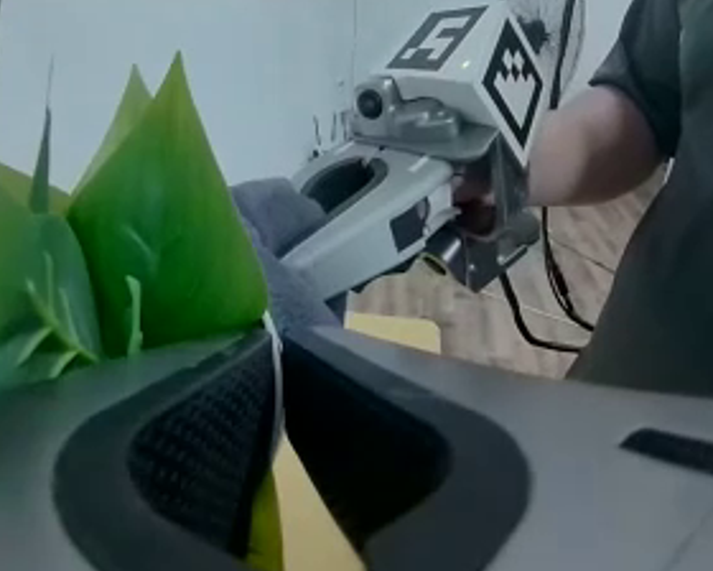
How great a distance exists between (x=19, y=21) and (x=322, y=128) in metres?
1.855

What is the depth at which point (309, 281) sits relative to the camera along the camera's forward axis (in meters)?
0.169

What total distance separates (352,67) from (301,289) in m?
2.716

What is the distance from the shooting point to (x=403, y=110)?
0.198 m

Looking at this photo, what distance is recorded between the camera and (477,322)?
5.473 feet

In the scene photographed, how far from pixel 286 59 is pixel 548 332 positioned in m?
1.609

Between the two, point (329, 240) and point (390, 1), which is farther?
point (390, 1)

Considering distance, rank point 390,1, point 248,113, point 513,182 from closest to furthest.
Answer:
1. point 513,182
2. point 248,113
3. point 390,1

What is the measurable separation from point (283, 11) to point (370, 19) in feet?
3.963

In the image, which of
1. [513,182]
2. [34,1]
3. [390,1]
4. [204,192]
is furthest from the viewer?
[390,1]

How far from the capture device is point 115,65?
21.42 inches

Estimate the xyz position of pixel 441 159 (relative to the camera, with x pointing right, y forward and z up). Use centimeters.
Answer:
(4.4, 18.4, 6.0)

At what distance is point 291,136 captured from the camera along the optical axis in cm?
166.1

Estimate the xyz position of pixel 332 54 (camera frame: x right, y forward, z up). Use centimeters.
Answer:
(-11.1, 214.7, 144.6)

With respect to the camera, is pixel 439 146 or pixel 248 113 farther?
pixel 248 113

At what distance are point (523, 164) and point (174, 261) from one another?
0.574ft

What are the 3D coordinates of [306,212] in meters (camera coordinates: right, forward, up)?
(-0.023, 0.181, 0.034)

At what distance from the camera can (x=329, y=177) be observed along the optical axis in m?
0.220

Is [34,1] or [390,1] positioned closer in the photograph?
[34,1]

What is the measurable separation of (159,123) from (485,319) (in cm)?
170.4

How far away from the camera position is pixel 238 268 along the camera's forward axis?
10.6 centimetres

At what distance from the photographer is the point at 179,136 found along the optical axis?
0.090 meters

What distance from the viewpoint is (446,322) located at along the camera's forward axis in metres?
1.662
